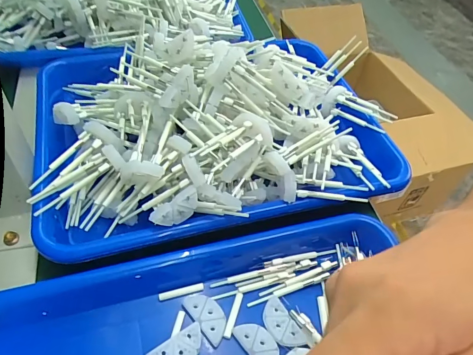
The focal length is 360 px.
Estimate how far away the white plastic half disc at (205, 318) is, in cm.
26.1
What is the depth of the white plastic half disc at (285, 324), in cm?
26.0
